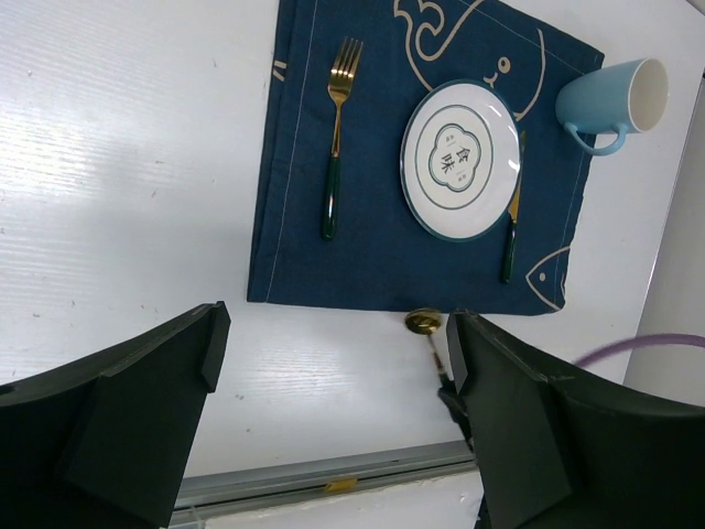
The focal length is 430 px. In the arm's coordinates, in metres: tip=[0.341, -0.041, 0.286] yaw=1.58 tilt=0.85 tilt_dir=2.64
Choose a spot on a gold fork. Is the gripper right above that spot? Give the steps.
Gold fork: pixel (344, 68)
Where the gripper would land: (197, 242)
Offset right in the image ~ 0.141 m
Offset up in the image ~ 0.163 m
Image right, in the arm's axes = (cos(yaw), sin(yaw)) = (cos(1.58), sin(1.58)) = (-0.009, 1.000)
Image up, in the arm's axes = (-sin(yaw), cos(yaw)) = (-1.000, -0.009)
Move = offset right * image right + offset up * image up = 0.141 * (-0.009, 1.000) + 0.163 * (-1.000, -0.009) = (-0.164, 0.140) m
Goal = tip + move = (0.341, -0.041) + (-0.164, 0.140) = (0.177, 0.099) m
Distance to move = sqrt((-0.164)**2 + 0.140**2) = 0.216 m
Lined up (within 0.02 m)? 0.216 >= 0.02, so no
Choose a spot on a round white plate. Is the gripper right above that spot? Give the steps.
Round white plate: pixel (461, 162)
Where the gripper would land: (197, 242)
Offset right in the image ~ 0.296 m
Offset up in the image ~ 0.081 m
Image right, in the arm's axes = (cos(yaw), sin(yaw)) = (cos(1.58), sin(1.58)) = (-0.009, 1.000)
Image up, in the arm's axes = (-sin(yaw), cos(yaw)) = (-1.000, -0.009)
Move = offset right * image right + offset up * image up = 0.296 * (-0.009, 1.000) + 0.081 * (-1.000, -0.009) = (-0.084, 0.295) m
Goal = tip + move = (0.341, -0.041) + (-0.084, 0.295) = (0.257, 0.254) m
Distance to move = sqrt((-0.084)**2 + 0.295**2) = 0.307 m
Lined up (within 0.02 m)? 0.307 >= 0.02, so no
